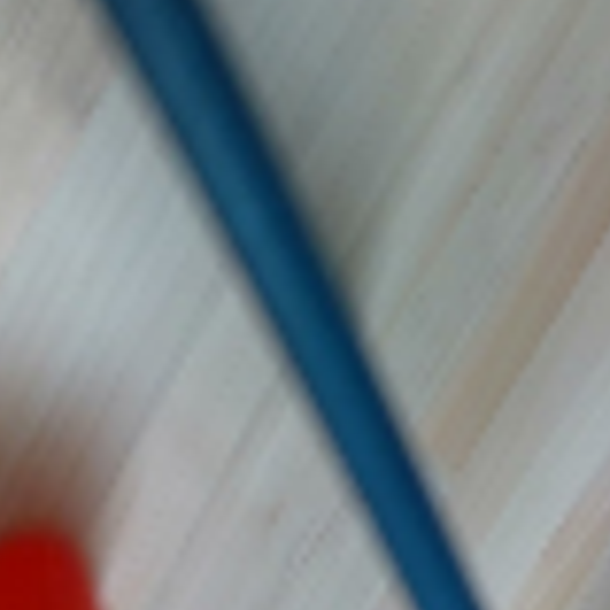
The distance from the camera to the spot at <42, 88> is 0.325m.
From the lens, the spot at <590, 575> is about 0.474m away.
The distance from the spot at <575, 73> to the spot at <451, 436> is 0.129m.
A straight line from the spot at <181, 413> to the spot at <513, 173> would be 0.153m long.
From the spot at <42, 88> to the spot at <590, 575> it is 0.316m.
